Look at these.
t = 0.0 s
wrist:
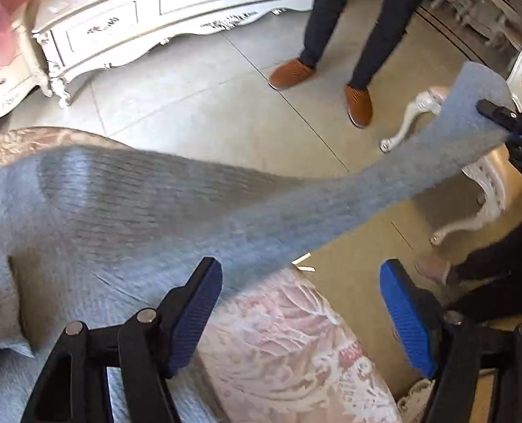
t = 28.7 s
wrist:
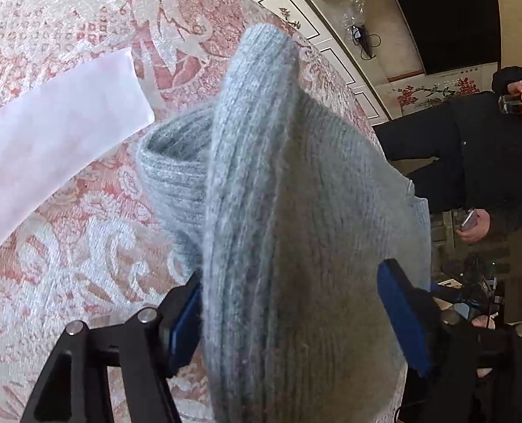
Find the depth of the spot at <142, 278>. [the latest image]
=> That's 4.2 inches.
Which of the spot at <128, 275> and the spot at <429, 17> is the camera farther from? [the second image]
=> The spot at <429, 17> is farther.
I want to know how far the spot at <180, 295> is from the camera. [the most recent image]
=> About 3.6 inches from the camera.
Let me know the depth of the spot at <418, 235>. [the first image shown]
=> Somewhere near 43.2 inches.
